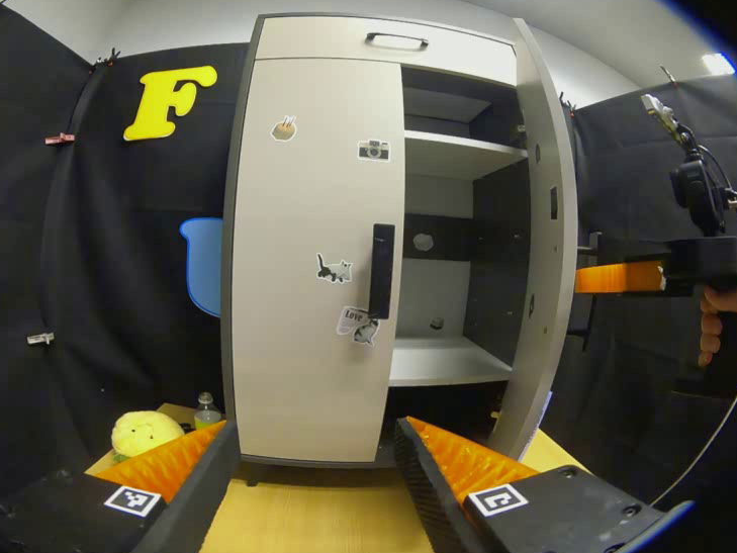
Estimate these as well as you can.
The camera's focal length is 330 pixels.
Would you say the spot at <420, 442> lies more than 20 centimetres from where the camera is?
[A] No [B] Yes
[A]
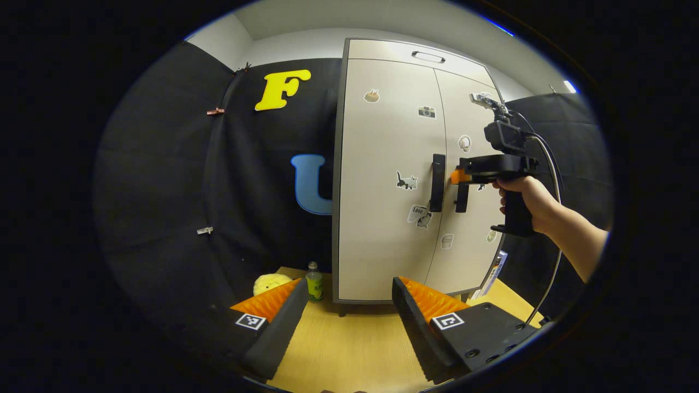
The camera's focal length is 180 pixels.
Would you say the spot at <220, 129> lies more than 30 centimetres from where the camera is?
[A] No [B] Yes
[B]
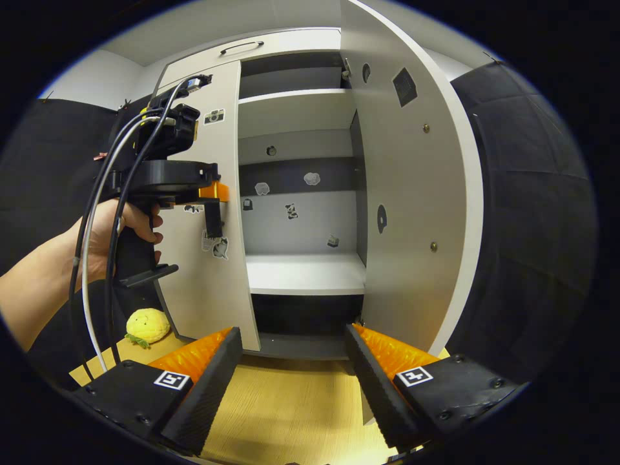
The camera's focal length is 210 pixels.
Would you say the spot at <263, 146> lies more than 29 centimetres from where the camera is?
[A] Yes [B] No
[A]
